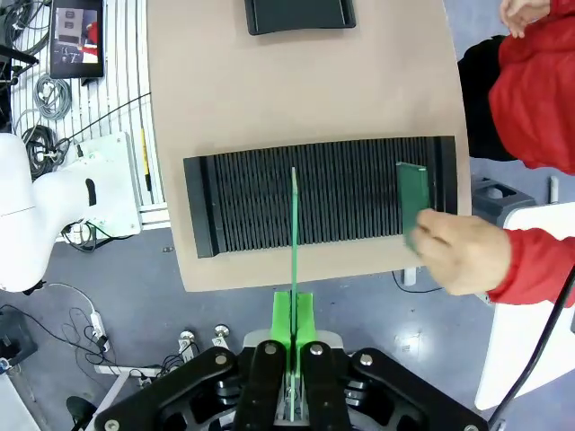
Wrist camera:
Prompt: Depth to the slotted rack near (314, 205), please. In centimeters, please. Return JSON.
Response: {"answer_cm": 56.9}

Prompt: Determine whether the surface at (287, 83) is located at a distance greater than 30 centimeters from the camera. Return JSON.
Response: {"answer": true}

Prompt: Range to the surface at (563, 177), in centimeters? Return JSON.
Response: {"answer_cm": 145.7}

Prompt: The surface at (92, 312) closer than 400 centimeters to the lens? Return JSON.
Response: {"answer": true}

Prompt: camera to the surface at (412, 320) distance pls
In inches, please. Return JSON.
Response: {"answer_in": 64.3}

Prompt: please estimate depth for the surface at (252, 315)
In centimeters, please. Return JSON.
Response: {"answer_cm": 161.8}

